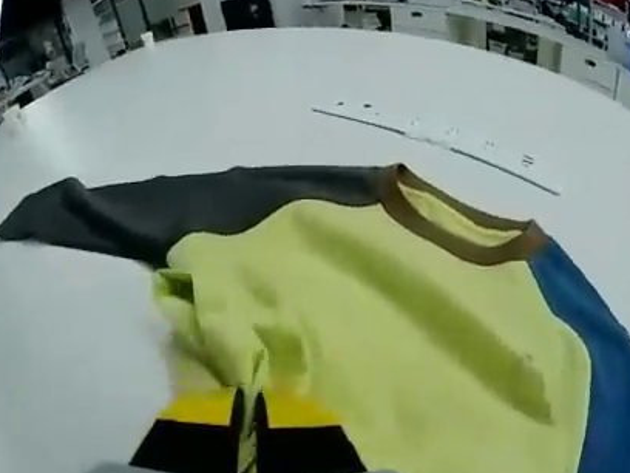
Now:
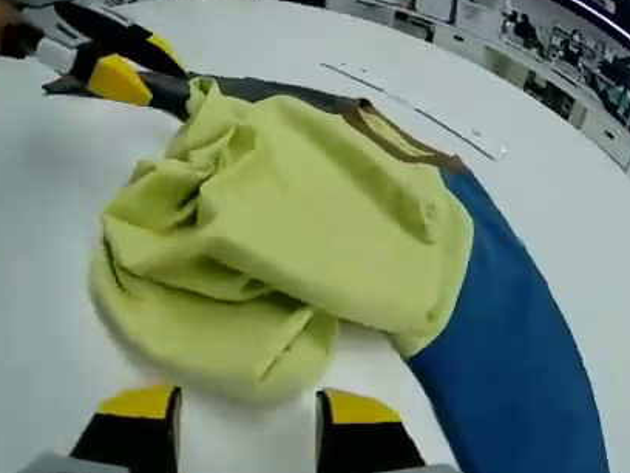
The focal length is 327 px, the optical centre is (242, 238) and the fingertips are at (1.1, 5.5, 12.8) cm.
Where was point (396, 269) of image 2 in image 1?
out of view
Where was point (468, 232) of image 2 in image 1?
[586, 375]
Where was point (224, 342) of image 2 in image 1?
out of view
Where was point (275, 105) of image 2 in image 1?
[291, 224]
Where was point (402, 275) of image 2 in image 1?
out of view
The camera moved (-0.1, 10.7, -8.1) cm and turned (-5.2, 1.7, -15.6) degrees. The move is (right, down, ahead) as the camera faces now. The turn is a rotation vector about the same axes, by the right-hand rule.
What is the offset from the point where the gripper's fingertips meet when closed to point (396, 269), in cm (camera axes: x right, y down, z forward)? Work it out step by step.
Match in image 1: out of view, so can't triangulate
Depth by eye ≈ 15.8 cm
Right of the camera ≈ 8.1 cm
Down from the camera ≈ 1.6 cm
Offset = (right, down, depth) - fingertips = (8.1, 1.6, 15.8) - (1.1, 5.5, 12.8) = (7.0, -3.9, 3.0) cm
Between the fingers? no
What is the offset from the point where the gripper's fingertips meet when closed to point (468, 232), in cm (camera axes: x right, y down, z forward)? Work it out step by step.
Match in image 1: (586, 375)
Lens distortion: too large to triangulate
Depth by eye ≈ 17.3 cm
Right of the camera ≈ 14.5 cm
Down from the camera ≈ -0.4 cm
Offset = (right, down, depth) - fingertips = (14.5, -0.4, 17.3) - (1.1, 5.5, 12.8) = (13.4, -5.9, 4.5) cm
Between the fingers? no
